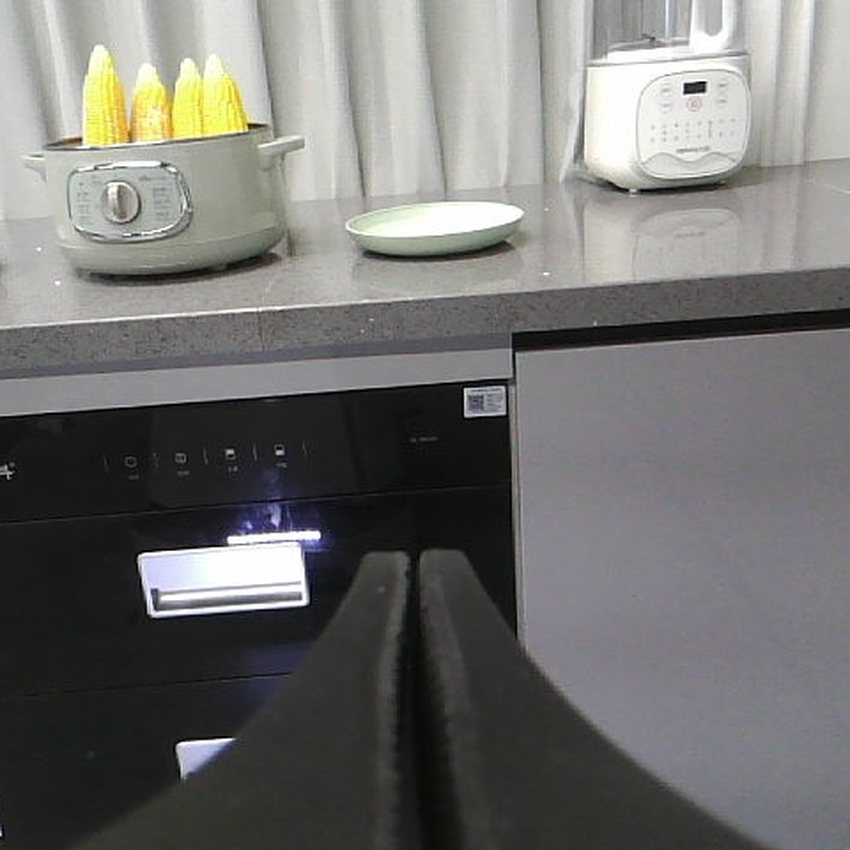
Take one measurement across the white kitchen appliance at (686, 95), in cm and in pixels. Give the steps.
Actual size ≈ 21.2 cm
Endpoints: (587, 95), (749, 95)
Apparent size = 749 - 587 = 162 px
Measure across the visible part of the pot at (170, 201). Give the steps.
Actual size ≈ 23.3 cm
Endpoints: (52, 211), (283, 193)
Apparent size = √((283 - 52)² + (211 - 193)²) = 232 px
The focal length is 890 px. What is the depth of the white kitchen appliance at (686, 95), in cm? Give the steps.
Depth = focal length × actual size / apparent size = 890 × 21.2 / 162 = 116.5 cm
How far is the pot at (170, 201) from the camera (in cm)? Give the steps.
Depth = focal length × actual size / apparent size = 890 × 23.3 / 232 = 89.4 cm
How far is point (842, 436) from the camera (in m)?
0.843
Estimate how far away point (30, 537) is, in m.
0.878
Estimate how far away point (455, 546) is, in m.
0.891
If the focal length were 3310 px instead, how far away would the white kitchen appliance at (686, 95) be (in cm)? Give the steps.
Depth = focal length × actual size / apparent size = 3310 × 21.2 / 162 = 433.2 cm
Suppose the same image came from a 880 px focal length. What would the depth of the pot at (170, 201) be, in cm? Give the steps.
Depth = focal length × actual size / apparent size = 880 × 23.3 / 232 = 88.4 cm
